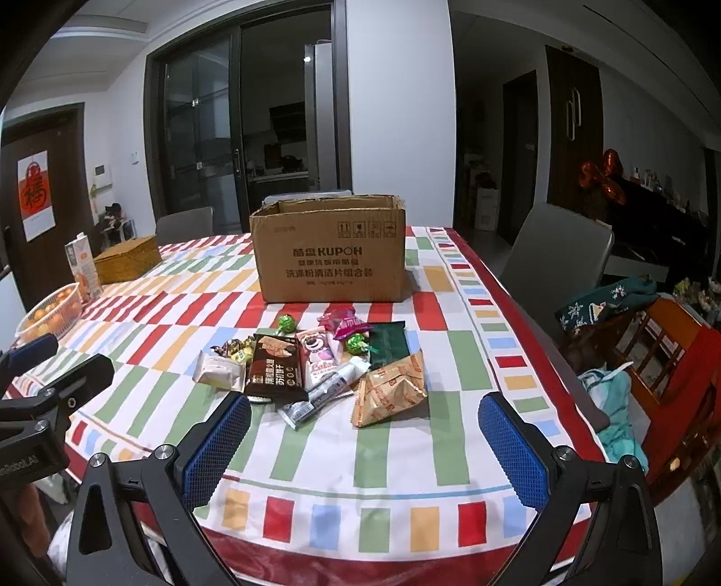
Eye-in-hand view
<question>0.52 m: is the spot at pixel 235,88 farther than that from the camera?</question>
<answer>Yes.</answer>
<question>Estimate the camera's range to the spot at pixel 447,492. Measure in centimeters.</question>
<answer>Looks like 18.0 cm.</answer>
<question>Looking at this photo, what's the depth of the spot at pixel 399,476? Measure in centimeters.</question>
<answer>Approximately 19.9 cm.</answer>
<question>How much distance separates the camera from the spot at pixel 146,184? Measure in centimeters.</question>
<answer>It's about 147.6 cm away.</answer>
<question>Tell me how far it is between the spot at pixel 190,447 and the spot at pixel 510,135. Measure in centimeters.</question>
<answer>approx 382.8 cm</answer>
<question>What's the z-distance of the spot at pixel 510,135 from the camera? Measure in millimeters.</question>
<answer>Looks like 2582 mm.</answer>
